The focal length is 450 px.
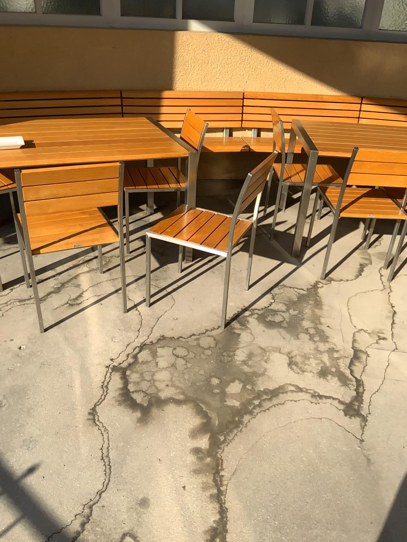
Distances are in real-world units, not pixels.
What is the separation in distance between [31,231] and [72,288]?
0.56 metres

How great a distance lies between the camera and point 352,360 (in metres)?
2.24

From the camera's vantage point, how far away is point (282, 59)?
4012mm

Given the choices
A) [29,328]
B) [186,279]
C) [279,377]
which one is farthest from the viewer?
[186,279]

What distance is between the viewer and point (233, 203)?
13.6ft

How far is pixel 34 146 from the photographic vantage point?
8.27 ft

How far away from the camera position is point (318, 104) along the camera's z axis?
4141 millimetres

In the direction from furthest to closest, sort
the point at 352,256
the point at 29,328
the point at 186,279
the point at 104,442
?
the point at 352,256, the point at 186,279, the point at 29,328, the point at 104,442

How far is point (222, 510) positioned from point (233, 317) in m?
1.11

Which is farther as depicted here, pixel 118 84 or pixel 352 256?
pixel 118 84

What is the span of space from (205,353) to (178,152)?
115cm

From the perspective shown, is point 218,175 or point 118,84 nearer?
point 118,84

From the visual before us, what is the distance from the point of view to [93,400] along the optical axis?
1921 millimetres

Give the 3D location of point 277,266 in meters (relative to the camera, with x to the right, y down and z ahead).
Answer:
(0.49, -0.02, 3.01)

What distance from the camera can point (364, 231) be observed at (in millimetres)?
3527

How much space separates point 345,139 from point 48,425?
10.6ft

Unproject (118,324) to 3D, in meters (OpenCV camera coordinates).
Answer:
(-0.45, 0.29, 2.38)

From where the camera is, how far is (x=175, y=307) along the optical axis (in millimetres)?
2547

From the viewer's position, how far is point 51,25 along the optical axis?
350 centimetres

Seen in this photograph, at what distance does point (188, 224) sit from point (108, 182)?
1.83 feet

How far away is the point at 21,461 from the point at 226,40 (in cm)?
359

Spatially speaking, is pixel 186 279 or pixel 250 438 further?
pixel 186 279

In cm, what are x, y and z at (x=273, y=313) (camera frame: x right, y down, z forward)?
(39, 25, 256)
